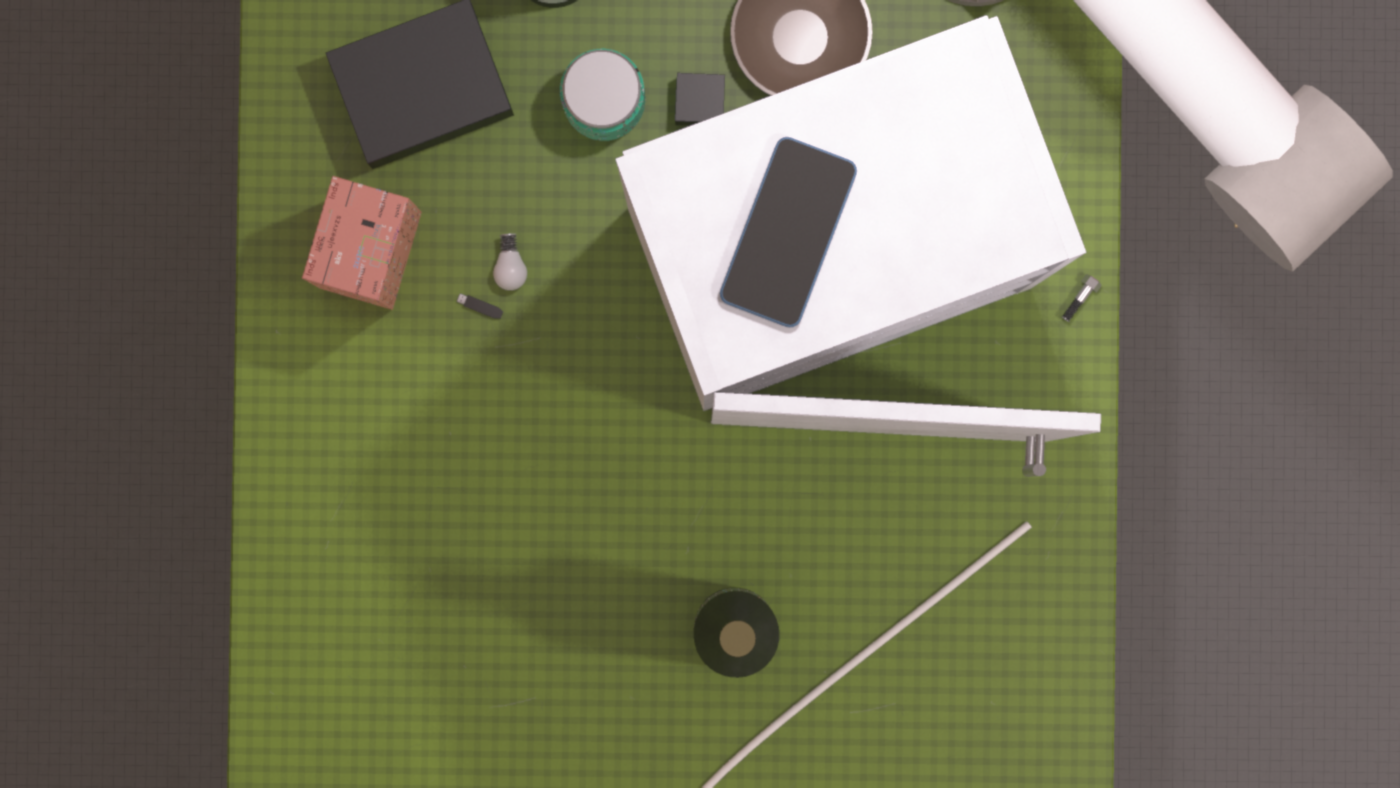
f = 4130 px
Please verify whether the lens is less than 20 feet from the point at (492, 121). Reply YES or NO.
YES
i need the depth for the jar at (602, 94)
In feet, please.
About 12.2 feet
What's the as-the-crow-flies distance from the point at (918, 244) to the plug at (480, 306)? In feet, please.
About 2.2 feet
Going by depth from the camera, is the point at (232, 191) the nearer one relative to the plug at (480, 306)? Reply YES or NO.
NO
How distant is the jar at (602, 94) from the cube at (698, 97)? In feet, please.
About 0.4 feet
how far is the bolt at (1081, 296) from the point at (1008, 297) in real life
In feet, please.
About 0.2 feet
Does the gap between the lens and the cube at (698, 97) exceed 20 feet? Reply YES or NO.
NO
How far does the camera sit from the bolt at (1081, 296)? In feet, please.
About 12.5 feet
